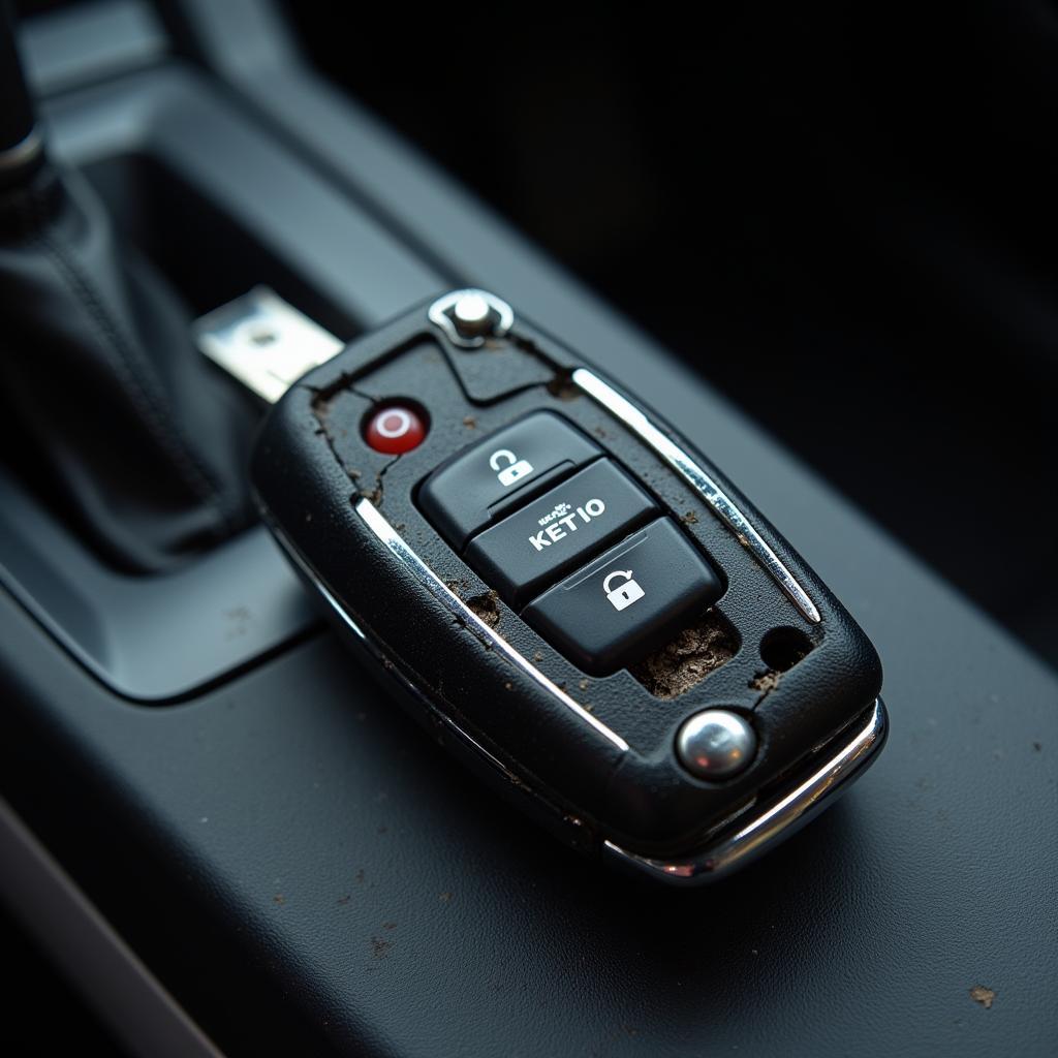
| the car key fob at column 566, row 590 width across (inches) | 1.5 |
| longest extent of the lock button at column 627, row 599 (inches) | 0.7 |
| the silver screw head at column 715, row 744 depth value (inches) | 7.2 |
